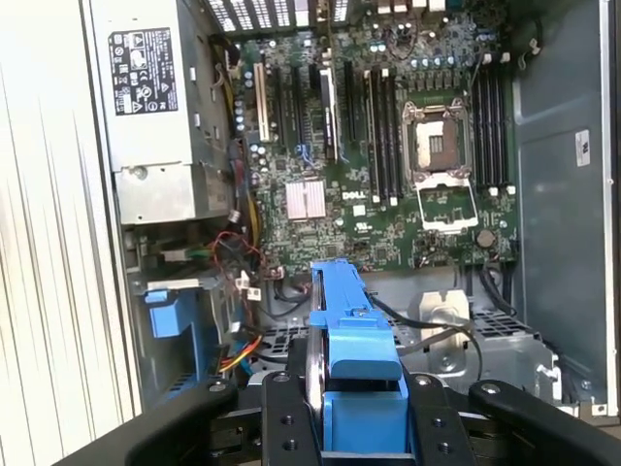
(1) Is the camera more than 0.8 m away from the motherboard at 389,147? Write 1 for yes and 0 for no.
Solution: 0
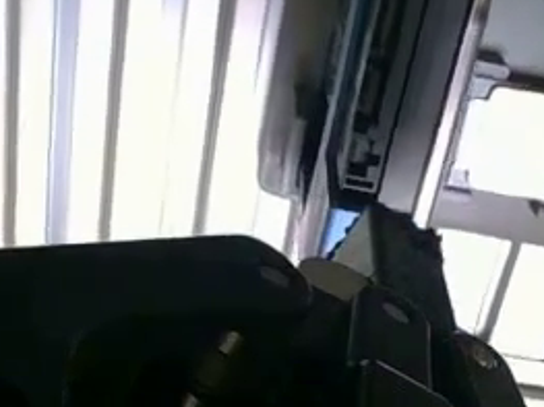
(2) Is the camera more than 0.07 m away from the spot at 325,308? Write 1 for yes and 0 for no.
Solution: 1
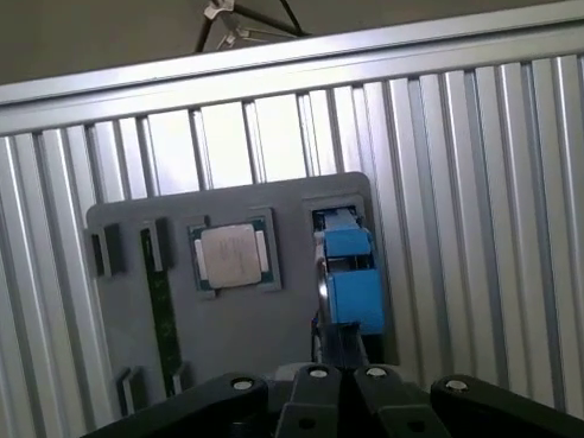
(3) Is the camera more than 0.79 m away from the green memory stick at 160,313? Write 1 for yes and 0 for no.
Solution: 0
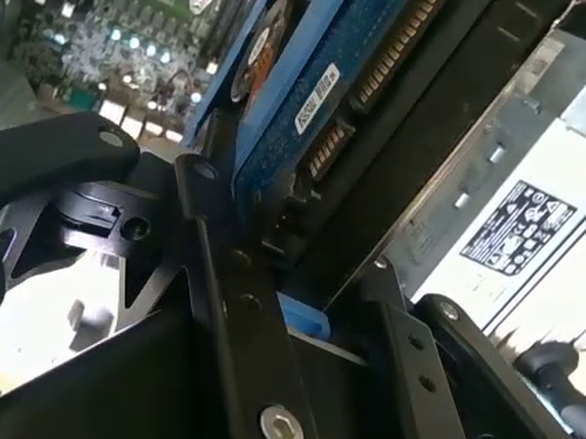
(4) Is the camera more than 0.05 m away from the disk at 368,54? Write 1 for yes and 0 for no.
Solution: 1
